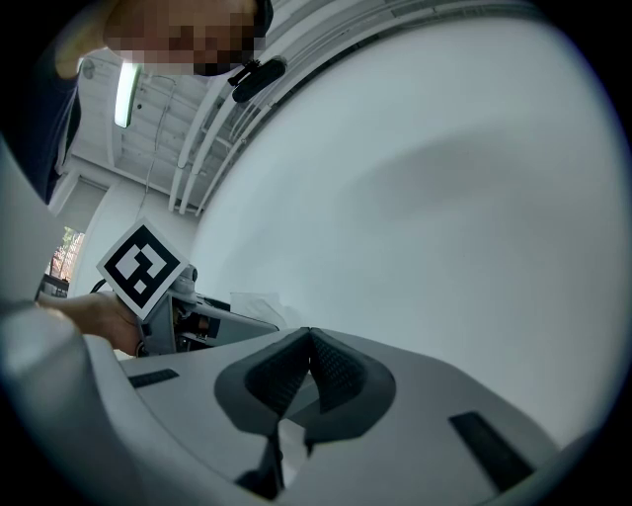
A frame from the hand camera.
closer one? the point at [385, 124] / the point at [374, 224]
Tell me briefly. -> Should be the point at [374, 224].
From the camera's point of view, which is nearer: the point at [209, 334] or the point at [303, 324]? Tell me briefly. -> the point at [209, 334]
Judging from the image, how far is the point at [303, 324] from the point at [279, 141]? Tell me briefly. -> 63.1 centimeters or so.
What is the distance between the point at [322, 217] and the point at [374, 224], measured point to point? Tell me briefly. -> 8.7 centimeters or so.
